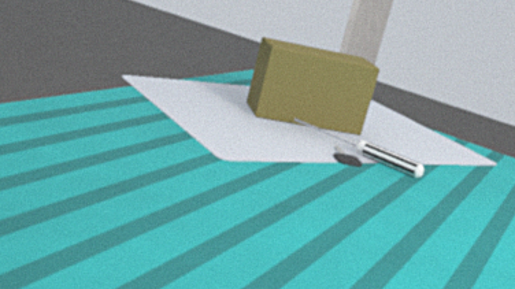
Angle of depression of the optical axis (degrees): 17 degrees
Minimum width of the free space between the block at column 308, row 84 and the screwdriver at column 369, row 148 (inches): 0.2 inches
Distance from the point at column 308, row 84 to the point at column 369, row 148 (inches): 4.3 inches
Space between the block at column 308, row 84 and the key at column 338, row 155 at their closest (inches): 2.6 inches
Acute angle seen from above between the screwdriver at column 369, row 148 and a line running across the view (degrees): 36 degrees
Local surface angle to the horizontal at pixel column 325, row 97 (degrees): 90 degrees
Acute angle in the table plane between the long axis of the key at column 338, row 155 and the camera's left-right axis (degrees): 80 degrees
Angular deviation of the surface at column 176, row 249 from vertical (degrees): 90 degrees
